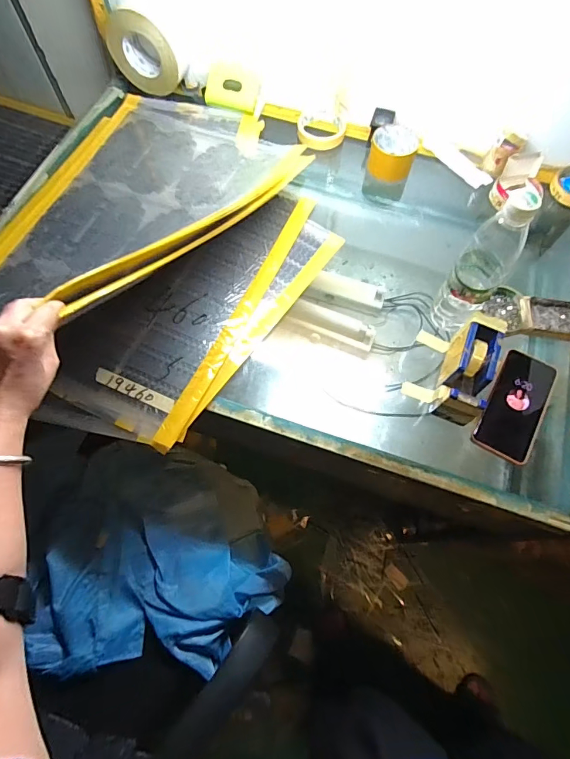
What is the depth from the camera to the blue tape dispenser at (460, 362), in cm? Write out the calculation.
Edge pixels: (479, 312), (444, 419)
Actual span parallel to the image plane ≈ 15.5 cm
Apparent span = √((479 − 444)² + (419 − 312)²) = 113 px
Focal length ≈ 410 px
Depth = focal length × actual span / apparent span = 410 × 15.5 / 113 = 56.2 cm
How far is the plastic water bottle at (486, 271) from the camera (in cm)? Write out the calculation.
Edge pixels: (536, 188), (438, 334)
Actual span parallel to the image plane ≈ 22.8 cm
Apparent span = √((536 − 438)² + (334 − 188)²) = 176 px
Depth = focal length × actual span / apparent span = 410 × 22.8 / 176 = 53.1 cm
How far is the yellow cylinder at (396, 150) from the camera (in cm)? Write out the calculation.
Edge pixels: (392, 124), (391, 183)
Actual span parallel to the image plane ≈ 10.9 cm
Apparent span = √((392 − 391)² + (183 − 124)²) = 59 px
Depth = focal length × actual span / apparent span = 410 × 10.9 / 59 = 75.7 cm
